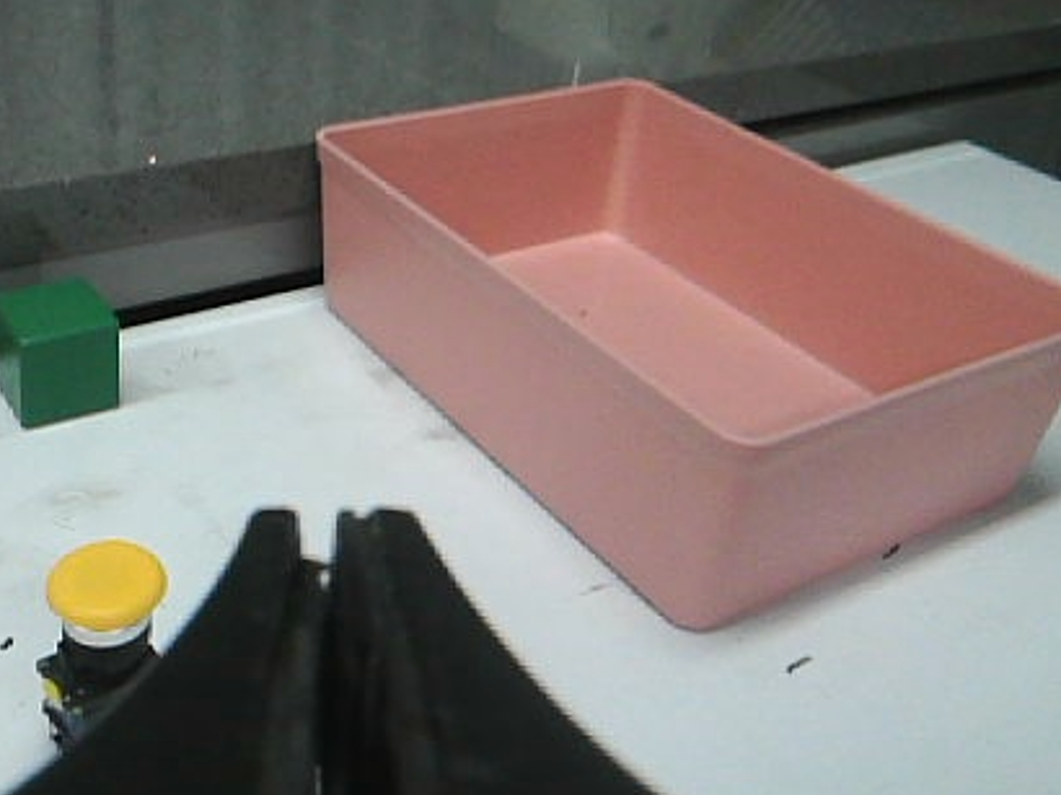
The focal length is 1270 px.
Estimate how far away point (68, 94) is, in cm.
71.5
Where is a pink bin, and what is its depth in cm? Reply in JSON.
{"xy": [743, 369], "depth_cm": 69.3}
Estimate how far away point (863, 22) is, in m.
0.961
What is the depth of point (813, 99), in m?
0.895
